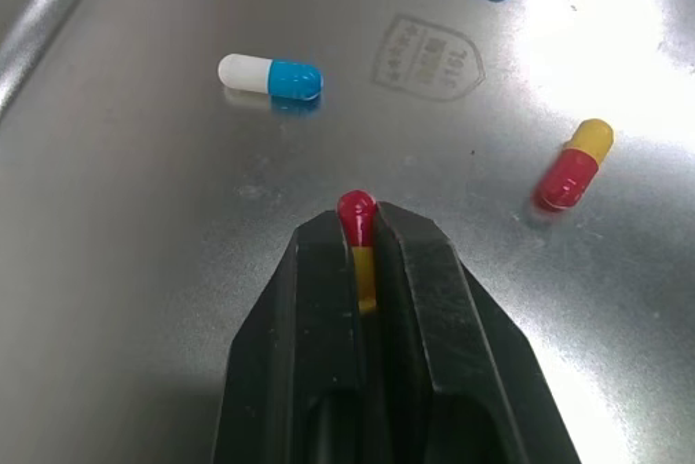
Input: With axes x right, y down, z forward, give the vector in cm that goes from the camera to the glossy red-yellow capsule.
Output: (4.9, 0.0, 10.2)
